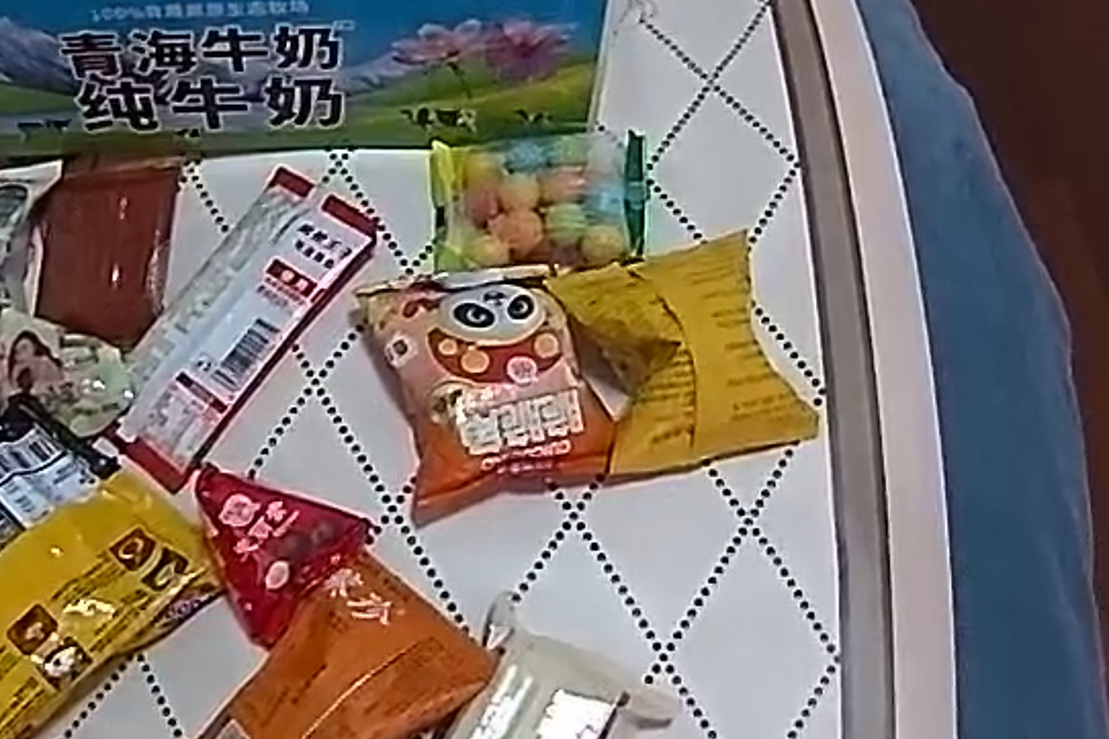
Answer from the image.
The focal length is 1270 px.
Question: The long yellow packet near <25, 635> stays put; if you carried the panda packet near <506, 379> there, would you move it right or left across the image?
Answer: left

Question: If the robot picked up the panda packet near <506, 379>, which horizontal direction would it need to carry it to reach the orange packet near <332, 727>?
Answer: left

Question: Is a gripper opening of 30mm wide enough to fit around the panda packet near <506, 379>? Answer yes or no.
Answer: No

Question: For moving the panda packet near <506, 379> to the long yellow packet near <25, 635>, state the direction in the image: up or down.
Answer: down

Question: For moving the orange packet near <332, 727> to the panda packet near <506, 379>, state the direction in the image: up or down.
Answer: up

